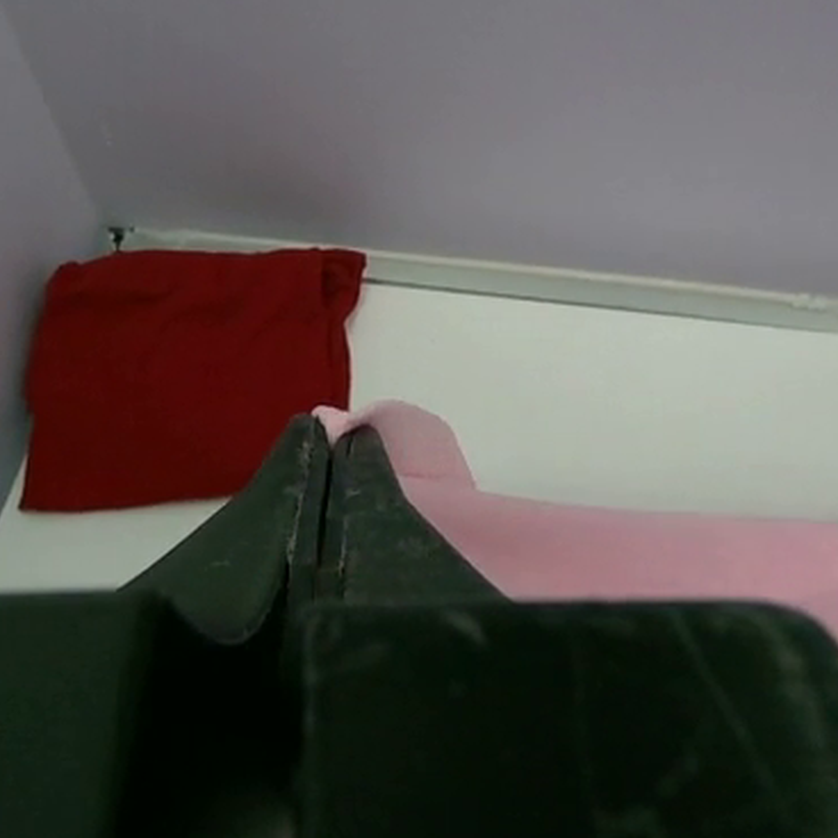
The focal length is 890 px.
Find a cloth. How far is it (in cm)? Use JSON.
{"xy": [151, 340], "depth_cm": 70.0}
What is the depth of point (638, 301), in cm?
73.6
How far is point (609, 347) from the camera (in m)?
0.710
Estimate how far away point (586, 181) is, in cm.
67.2
